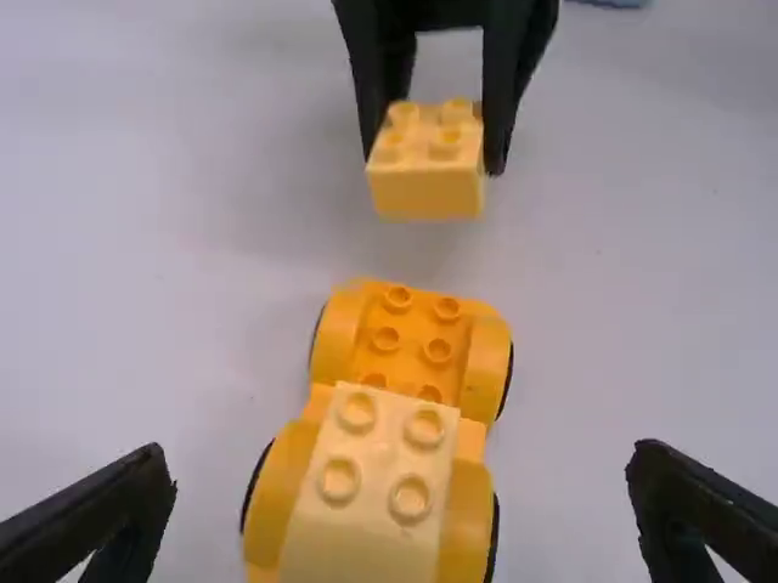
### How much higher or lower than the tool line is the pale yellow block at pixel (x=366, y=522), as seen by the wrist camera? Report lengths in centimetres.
1.4 cm down

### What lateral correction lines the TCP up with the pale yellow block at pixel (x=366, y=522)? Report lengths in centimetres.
0.7 cm to the left

